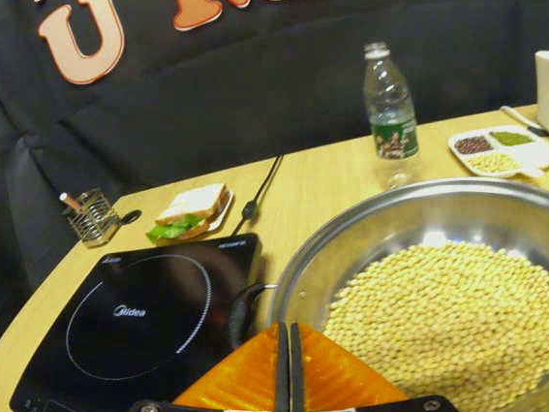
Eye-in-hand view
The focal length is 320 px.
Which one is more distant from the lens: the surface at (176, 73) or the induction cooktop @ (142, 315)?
The surface at (176, 73).
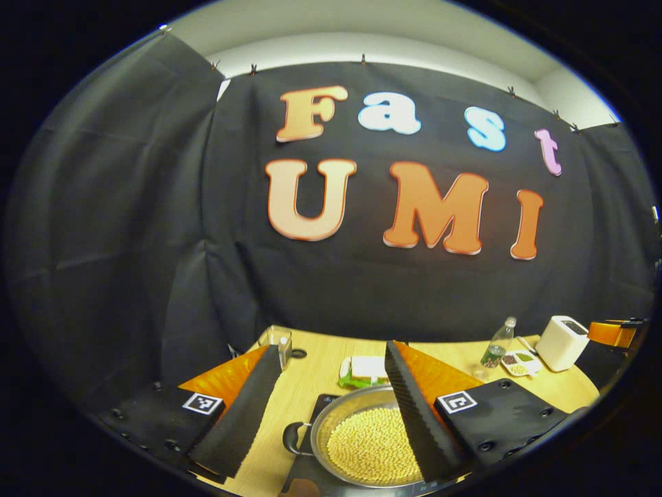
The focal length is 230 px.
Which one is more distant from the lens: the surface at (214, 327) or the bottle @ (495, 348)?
The surface at (214, 327).
